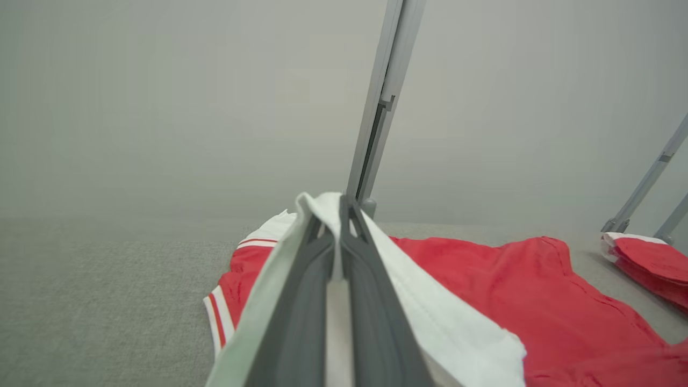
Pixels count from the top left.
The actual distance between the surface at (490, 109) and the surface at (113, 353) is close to 0.757 m.
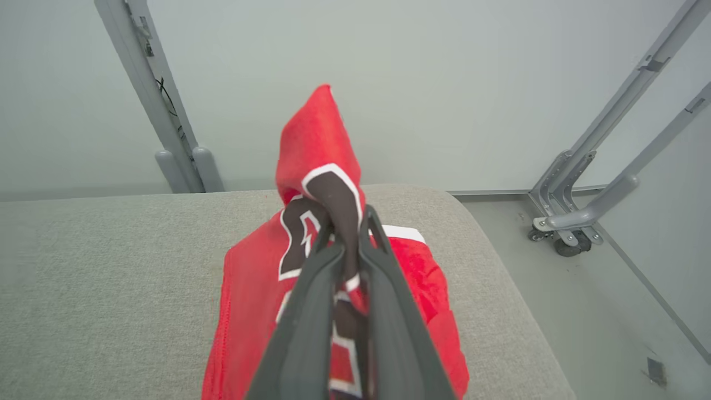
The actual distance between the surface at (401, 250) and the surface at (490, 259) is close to 0.144 m.
